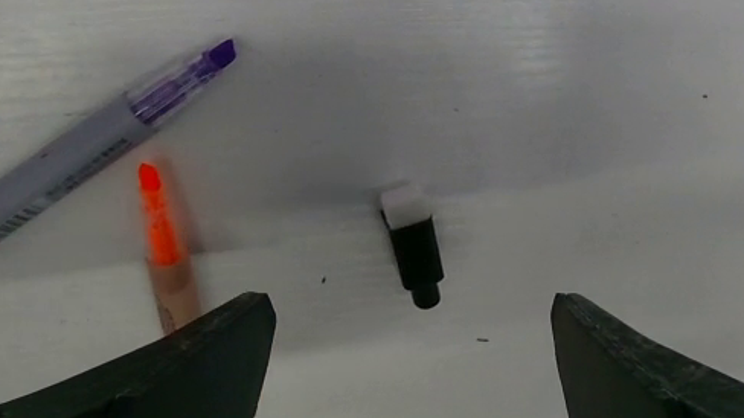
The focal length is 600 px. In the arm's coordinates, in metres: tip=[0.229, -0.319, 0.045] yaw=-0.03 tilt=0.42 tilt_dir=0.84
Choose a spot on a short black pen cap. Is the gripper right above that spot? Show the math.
Short black pen cap: at (410, 249)
Spot straight below the gripper: (388, 253)
Offset right in the image: about 0.007 m
Offset up in the image: about 0.000 m
Image right, in the arm's axes = (cos(yaw), sin(yaw)) = (cos(-0.03), sin(-0.03)) = (1.000, -0.030)
Image up, in the arm's axes = (-sin(yaw), cos(yaw)) = (0.030, 1.000)
Move = offset right * image right + offset up * image up = 0.007 * (1.000, -0.030) + 0.000 * (0.030, 1.000) = (0.007, 0.000) m
Target = tip + move = (0.229, -0.319) + (0.007, 0.000) = (0.236, -0.319) m
Distance to move = sqrt(0.007^2 + 0.000^2) = 0.007 m
Lined up (within 0.02 m)? 0.007 < 0.02, so yes
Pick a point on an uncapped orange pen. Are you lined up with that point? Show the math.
Uncapped orange pen: at (163, 232)
Spot straight below the gripper: (388, 253)
Offset right in the image: about -0.056 m
Offset up in the image: about 0.015 m
Image right, in the arm's axes = (cos(yaw), sin(yaw)) = (cos(-0.03), sin(-0.03)) = (1.000, -0.030)
Image up, in the arm's axes = (-sin(yaw), cos(yaw)) = (0.030, 1.000)
Move = offset right * image right + offset up * image up = -0.056 * (1.000, -0.030) + 0.015 * (0.030, 1.000) = (-0.056, 0.017) m
Target = tip + move = (0.229, -0.319) + (-0.056, 0.017) = (0.173, -0.302) m
Distance to move = sqrt((-0.056)^2 + 0.017^2) = 0.059 m
Lined up (within 0.02 m)? 0.059 >= 0.02, so no
